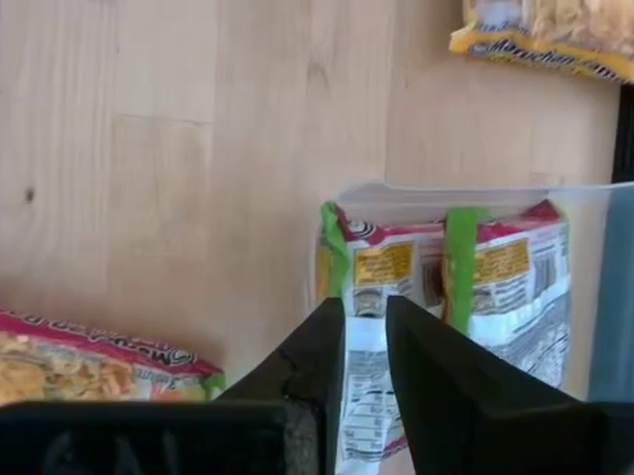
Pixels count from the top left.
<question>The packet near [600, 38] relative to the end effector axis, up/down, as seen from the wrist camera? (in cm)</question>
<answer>7.7 cm up</answer>
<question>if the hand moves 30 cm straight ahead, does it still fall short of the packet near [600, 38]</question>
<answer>No</answer>
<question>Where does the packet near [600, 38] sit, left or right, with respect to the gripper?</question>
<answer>Right</answer>
